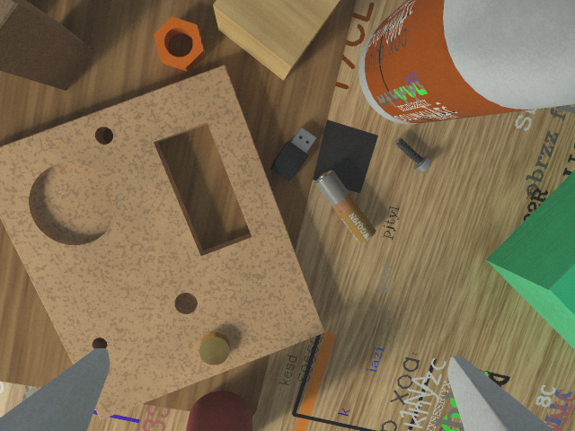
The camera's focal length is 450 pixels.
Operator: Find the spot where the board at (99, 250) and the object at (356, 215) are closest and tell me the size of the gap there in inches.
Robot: 1.1 in
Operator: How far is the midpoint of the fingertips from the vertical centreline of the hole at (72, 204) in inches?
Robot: 4.3 in
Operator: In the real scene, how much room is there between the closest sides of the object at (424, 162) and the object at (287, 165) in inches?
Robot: 2.0 in
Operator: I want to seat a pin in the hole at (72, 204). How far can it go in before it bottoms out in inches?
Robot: 0.3 in
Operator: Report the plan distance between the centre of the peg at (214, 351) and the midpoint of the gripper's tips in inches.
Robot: 3.6 in
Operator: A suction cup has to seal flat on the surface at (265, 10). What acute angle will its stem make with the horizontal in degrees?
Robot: 90°
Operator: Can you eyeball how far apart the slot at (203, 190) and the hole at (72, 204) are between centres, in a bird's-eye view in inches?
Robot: 3.1 in
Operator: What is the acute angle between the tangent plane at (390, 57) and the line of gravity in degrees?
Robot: 0°
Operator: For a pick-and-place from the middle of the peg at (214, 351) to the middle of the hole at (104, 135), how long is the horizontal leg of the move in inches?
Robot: 5.8 in
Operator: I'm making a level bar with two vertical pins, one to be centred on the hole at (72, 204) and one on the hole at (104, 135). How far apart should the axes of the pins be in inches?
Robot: 1.8 in
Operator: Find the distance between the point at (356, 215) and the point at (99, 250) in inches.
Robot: 6.3 in
